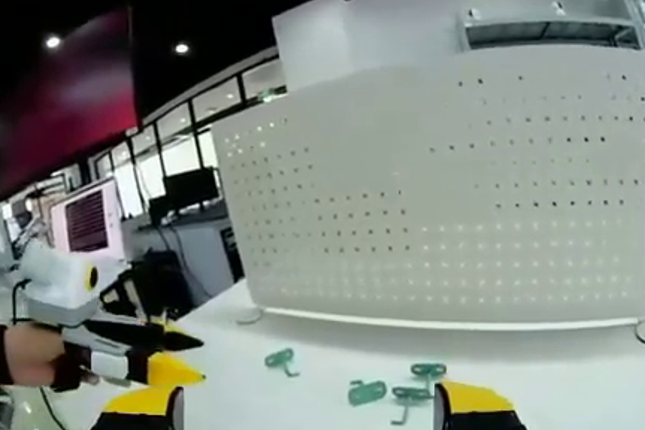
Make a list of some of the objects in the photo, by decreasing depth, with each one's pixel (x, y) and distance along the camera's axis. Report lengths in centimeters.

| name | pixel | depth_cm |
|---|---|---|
| computer monitor | [184, 190] | 285.2 |
| computer monitor | [159, 208] | 274.9 |
| computer monitor | [87, 220] | 72.2 |
| green plastic hook | [279, 359] | 43.0 |
| green plastic hook | [429, 372] | 33.1 |
| green plastic hook | [360, 393] | 32.2 |
| green plastic hook | [405, 396] | 31.1 |

